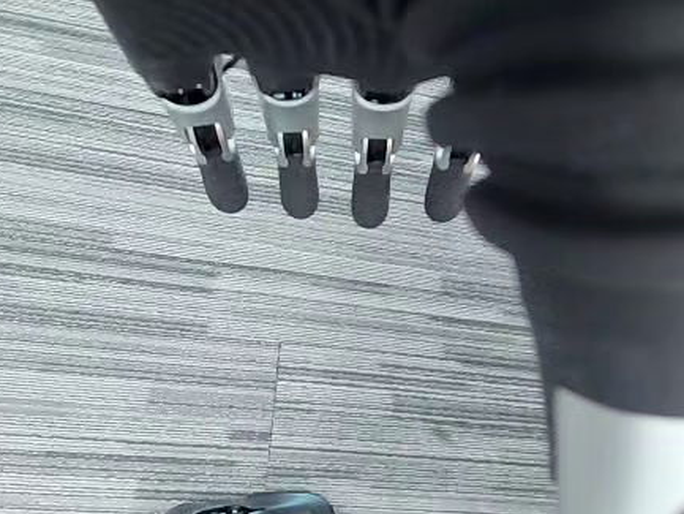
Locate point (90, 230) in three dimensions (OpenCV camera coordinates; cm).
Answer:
(-31.5, -3.3, 61.5)

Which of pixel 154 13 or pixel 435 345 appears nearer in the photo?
pixel 154 13

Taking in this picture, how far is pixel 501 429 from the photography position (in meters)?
0.635

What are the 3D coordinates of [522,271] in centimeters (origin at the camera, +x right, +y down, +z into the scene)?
(2.2, 0.2, 6.2)

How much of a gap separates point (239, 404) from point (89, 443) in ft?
0.564

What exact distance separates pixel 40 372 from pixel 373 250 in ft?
1.447

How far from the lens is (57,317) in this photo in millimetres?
567

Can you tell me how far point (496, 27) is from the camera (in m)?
0.052

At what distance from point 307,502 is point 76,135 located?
548mm

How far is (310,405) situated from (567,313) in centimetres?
56.6

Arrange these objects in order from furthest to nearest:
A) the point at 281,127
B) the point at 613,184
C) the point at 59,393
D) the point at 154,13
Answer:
the point at 59,393, the point at 281,127, the point at 154,13, the point at 613,184

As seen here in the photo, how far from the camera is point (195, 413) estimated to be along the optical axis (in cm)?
56.0

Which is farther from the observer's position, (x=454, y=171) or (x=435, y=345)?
(x=435, y=345)

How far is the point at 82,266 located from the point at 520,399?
588mm

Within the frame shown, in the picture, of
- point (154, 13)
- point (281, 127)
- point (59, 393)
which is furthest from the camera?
point (59, 393)

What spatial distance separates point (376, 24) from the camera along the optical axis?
71mm

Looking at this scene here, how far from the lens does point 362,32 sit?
0.240 feet

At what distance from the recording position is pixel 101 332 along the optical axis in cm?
57.1

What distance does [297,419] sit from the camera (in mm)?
582

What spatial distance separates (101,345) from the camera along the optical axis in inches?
22.27

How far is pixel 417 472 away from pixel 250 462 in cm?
20.7

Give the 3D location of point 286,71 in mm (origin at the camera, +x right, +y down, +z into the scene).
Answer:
(-9, -30, 86)
